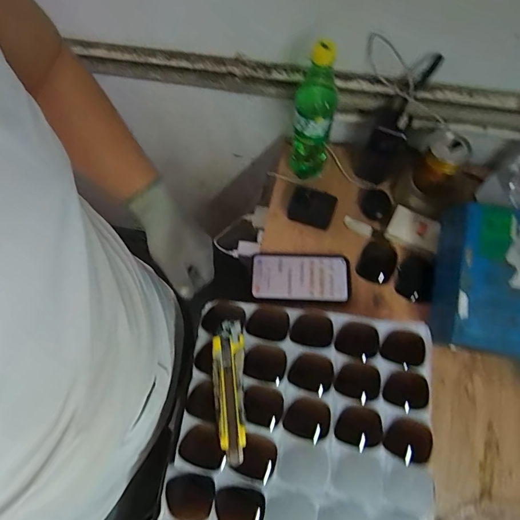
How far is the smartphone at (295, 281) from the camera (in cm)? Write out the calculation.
Edges: (251, 276), (350, 280)
True size parallel to the image plane ≈ 15.9 cm
Size in the image = √((350 − 251)² + (280 − 276)²) = 99 px
Focal length ≈ 360 px
Depth = focal length × true size ÷ size in the image = 360 × 15.9 ÷ 99 = 57.8 cm
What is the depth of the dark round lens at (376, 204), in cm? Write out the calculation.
Edges: (359, 206), (393, 206)
True size parallel to the image plane ≈ 6.0 cm
Size in the image = 393 − 359 = 34 px
Depth = focal length × true size ÷ size in the image = 360 × 6.0 ÷ 34 = 63.5 cm
